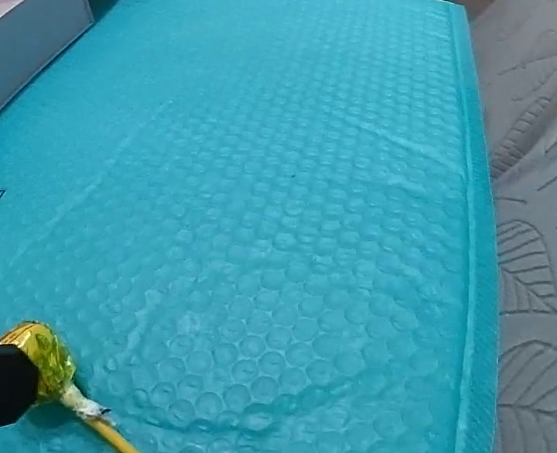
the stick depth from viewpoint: 0.126 m
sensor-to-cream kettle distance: Can't see any cream kettle
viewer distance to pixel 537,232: 0.304 m
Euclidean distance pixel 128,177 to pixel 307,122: 0.085 m
